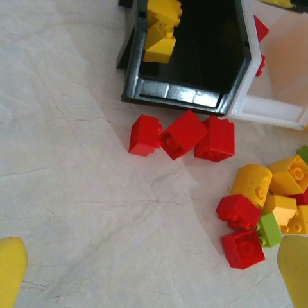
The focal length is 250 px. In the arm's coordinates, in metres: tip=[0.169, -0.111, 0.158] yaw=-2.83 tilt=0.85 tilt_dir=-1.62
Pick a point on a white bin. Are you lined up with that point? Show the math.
White bin: at (281, 71)
Going straight down, the gripper lands at: (89, 244)
Error right in the picture ≈ 0.246 m
Error up in the picture ≈ 0.225 m
Picture right, in the arm's axes = (cos(yaw), sin(yaw)) = (cos(-2.83), sin(-2.83)) = (-0.952, -0.307)
Picture up, in the arm's axes = (-sin(yaw), cos(yaw)) = (0.307, -0.952)
Move = error right × picture right + error up × picture up = 0.246 × (-0.952, -0.307) + 0.225 × (0.307, -0.952) = (-0.165, -0.290) m
Target = tip + move = (0.169, -0.111) + (-0.165, -0.290) = (0.004, -0.401) m
Distance to move = √((-0.165)² + (-0.290)²) = 0.334 m
Lined up (within 0.02 m)? 0.334 ≥ 0.02, so no
